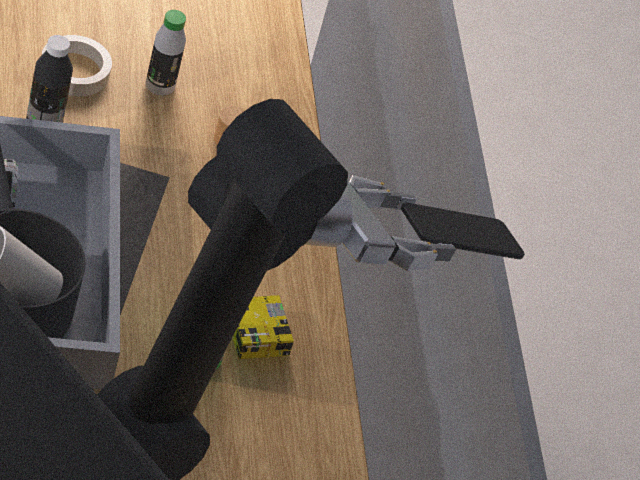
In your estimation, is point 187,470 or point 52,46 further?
point 52,46

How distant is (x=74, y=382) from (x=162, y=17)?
1.186m

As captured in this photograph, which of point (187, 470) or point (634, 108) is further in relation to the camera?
point (634, 108)

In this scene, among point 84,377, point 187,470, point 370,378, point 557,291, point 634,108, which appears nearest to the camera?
point 187,470

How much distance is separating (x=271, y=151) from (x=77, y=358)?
608 mm

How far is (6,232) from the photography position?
337.5cm

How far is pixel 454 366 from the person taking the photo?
3532 mm

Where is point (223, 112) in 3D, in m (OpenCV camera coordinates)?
(-0.135, -0.178, 3.767)

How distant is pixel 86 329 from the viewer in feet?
11.477

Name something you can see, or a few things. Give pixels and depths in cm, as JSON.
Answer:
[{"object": "box", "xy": [263, 330], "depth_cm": 352.2}]

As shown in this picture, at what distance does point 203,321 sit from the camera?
303.0cm

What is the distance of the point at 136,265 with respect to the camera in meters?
3.597

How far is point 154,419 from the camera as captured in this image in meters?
3.120

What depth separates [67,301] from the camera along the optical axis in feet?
11.207

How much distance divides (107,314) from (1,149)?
0.275m

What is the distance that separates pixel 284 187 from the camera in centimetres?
287.8

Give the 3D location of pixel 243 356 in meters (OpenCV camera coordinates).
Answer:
(-0.100, 0.152, 3.518)

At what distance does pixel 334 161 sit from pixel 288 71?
3.384 feet
